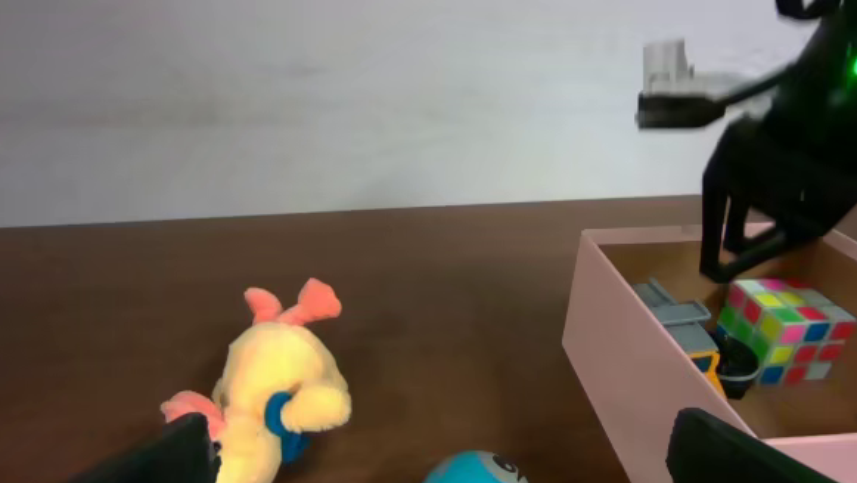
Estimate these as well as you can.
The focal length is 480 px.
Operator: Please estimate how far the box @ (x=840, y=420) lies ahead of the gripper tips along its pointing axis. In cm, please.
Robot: Moving straight along its axis, the tool tip reaches the level of the box @ (x=840, y=420) after 17.4 centimeters.
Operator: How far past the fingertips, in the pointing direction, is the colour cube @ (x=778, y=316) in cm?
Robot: Along where the gripper points, the separation between its tips and the colour cube @ (x=778, y=316) is 21.0 centimeters.
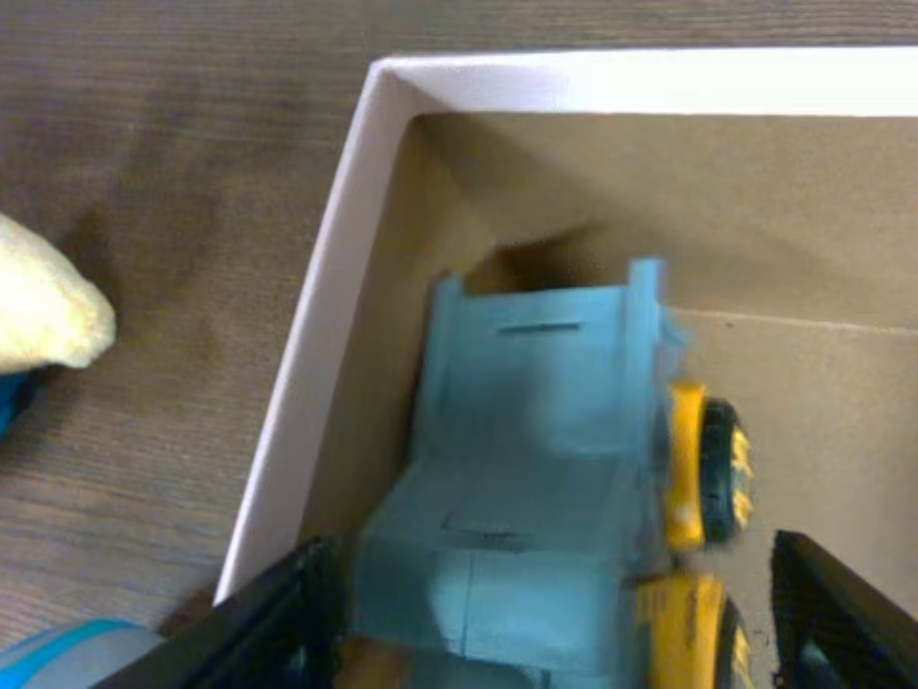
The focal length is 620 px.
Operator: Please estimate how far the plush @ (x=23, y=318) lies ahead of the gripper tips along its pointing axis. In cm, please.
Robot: Moving straight along its axis, the tool tip reaches the level of the plush @ (x=23, y=318) after 11.4 centimeters.
